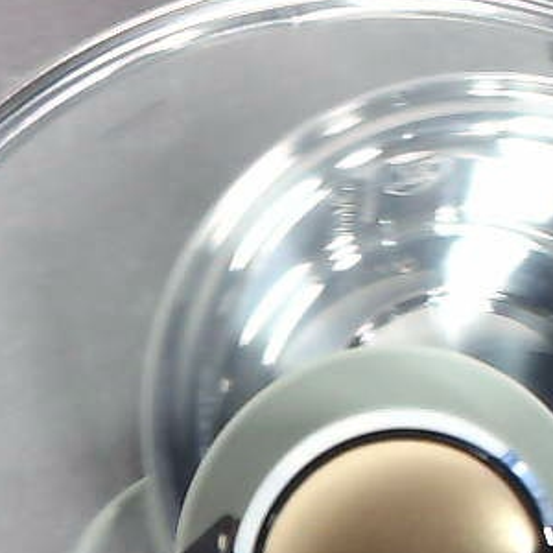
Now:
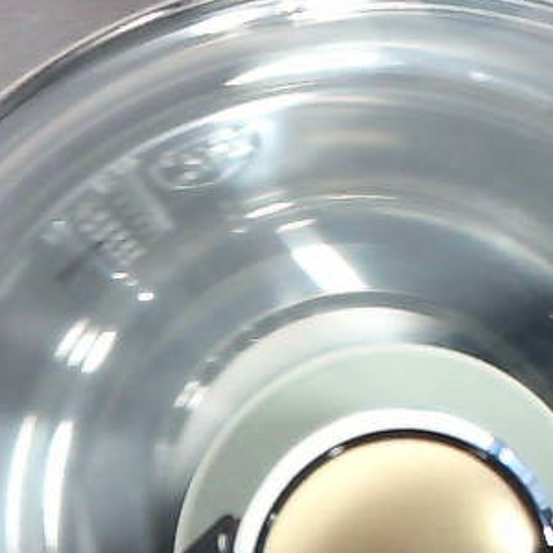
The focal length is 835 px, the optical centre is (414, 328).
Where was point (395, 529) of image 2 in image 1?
moved
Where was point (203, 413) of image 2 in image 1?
[378, 344]
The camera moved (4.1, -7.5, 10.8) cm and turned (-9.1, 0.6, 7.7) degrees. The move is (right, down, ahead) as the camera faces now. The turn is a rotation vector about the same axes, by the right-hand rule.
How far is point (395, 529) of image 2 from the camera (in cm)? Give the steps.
In image 1: it moved, so can't triangulate
Estimated depth ≈ 10.9 cm
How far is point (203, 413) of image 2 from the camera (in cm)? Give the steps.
In image 1: (378, 344)
Lens distortion: small
Without the rotation = (378, 344) rotated by (9.1, -0.6, -7.7) degrees = (362, 216)
Disparity in y = 216 − 413 = -197 px
Pixels from centre = 216 − 328 = -112 px
Depth = (focal length × move down − pixels from centre × move ahead) ÷ disparity = (835 × (-7.5) − (-112) × 10.8) ÷ (-197) = (-6262.5 − (-1209.6)) ÷ (-197) = -5052.9 ÷ (-197) = 25.6 cm
